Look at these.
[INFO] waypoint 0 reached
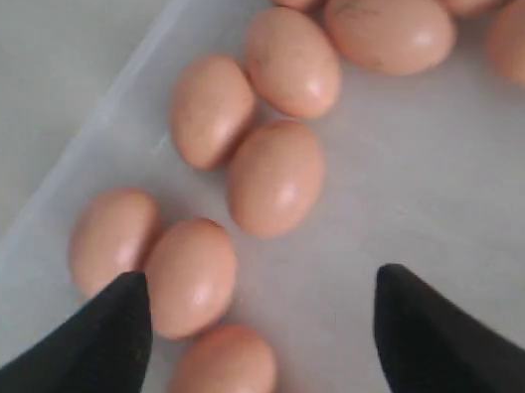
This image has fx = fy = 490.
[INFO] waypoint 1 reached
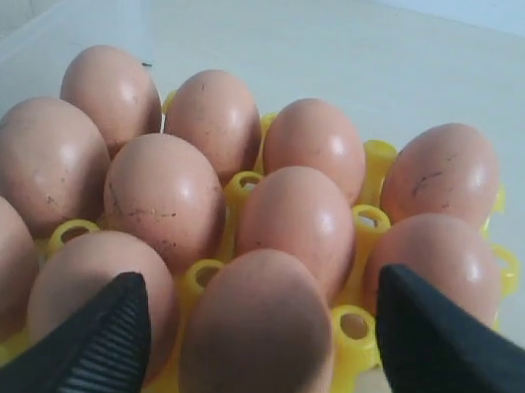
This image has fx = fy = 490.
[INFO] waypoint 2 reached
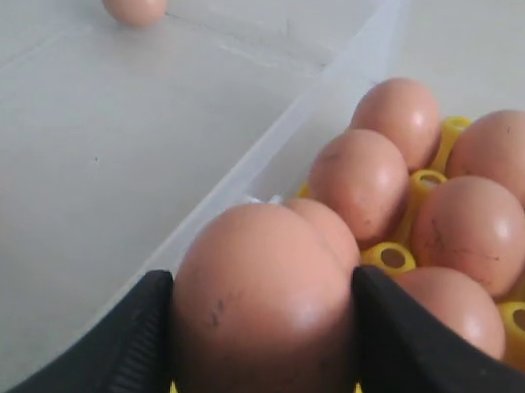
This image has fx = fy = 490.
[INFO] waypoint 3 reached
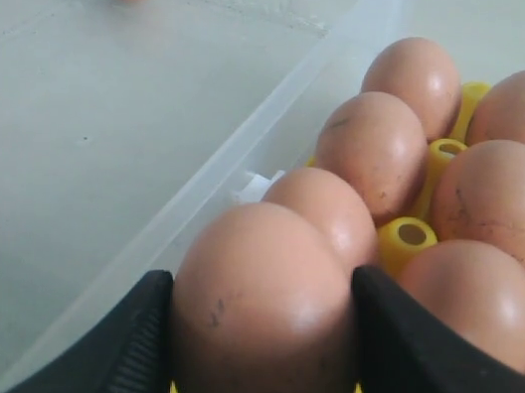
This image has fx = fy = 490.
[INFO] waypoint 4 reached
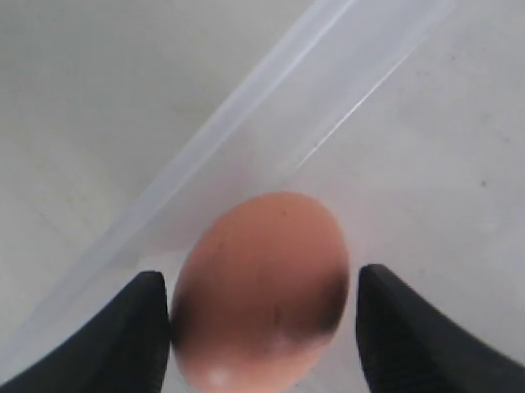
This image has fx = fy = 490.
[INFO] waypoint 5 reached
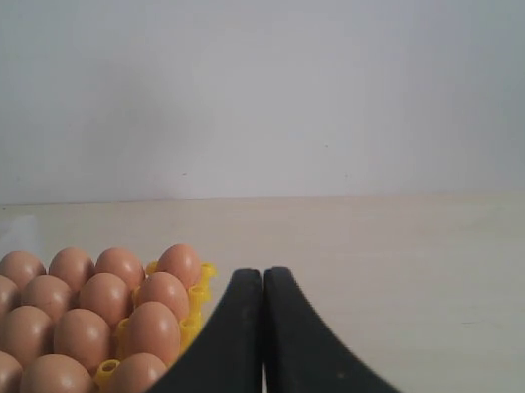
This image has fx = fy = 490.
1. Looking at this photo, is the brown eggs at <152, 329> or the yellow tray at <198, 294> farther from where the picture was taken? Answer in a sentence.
Of the pair the brown eggs at <152, 329> and the yellow tray at <198, 294>, the one farther out is the yellow tray.
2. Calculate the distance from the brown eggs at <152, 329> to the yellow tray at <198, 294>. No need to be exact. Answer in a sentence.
Going straight from the brown eggs at <152, 329> to the yellow tray at <198, 294> covers 8 cm.
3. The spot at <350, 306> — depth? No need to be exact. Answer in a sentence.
The range from the camera to the spot at <350, 306> is 49 cm.
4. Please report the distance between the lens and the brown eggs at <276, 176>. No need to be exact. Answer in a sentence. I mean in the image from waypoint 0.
Seen from the camera, the brown eggs at <276, 176> lie at a depth of 22 cm.
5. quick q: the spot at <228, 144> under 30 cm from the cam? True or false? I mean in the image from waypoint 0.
true
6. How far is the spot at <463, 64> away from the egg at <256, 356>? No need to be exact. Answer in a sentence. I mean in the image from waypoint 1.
A string stretched from the spot at <463, 64> to the egg at <256, 356> would measure 33 cm.
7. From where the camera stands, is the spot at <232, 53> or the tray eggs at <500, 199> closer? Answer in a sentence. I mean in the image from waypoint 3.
Looking at the spot at <232, 53> and the tray eggs at <500, 199>, what sits nearer the lens is the tray eggs at <500, 199>.
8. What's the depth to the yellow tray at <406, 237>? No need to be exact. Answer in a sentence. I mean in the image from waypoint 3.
The z-distance from the camera to the yellow tray at <406, 237> is 17 cm.
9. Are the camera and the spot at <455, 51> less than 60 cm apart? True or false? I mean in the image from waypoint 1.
true
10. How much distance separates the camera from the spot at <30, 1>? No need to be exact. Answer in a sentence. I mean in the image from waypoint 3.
In camera coordinates, the spot at <30, 1> has a depth of 35 cm.
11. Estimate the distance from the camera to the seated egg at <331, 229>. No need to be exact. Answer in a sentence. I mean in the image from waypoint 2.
The photo places the seated egg at <331, 229> at a depth of 17 cm.
